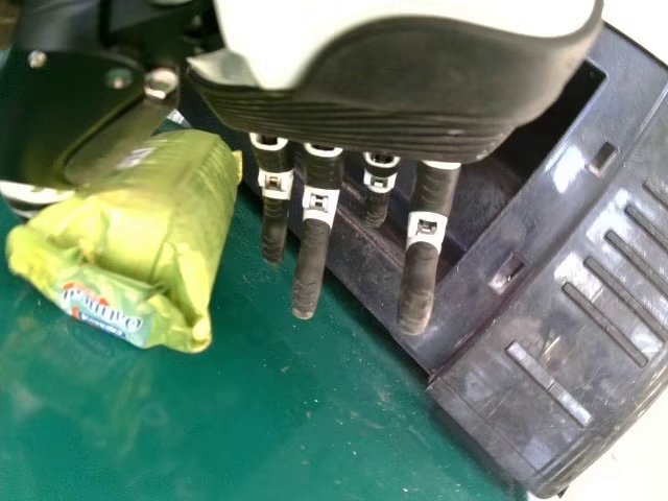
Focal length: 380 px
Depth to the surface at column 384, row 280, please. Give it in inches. 9.6
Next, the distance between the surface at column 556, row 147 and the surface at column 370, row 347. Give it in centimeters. 17.2
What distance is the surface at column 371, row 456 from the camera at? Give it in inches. 5.4
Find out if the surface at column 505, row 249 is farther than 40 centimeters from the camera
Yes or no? no
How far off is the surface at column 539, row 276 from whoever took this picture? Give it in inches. 7.2
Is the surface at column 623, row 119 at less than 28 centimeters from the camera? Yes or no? yes
